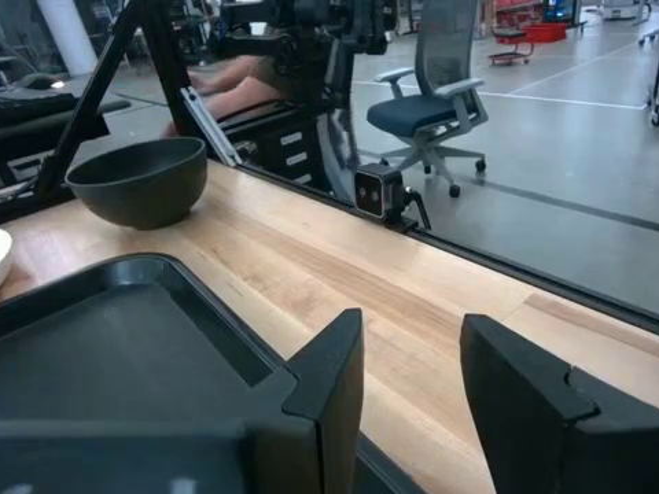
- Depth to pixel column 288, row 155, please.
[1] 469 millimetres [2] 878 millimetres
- [2] 878 millimetres
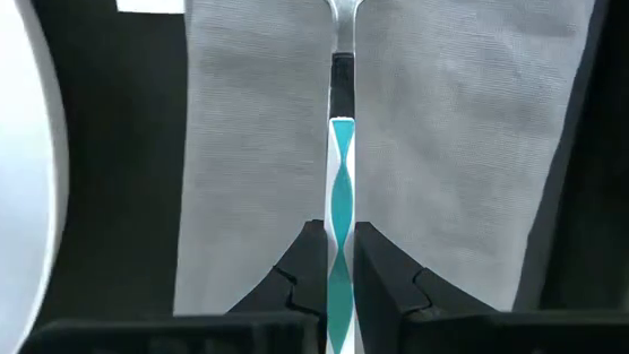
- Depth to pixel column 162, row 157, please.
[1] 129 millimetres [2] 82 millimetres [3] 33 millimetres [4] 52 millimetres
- [1] 129 millimetres
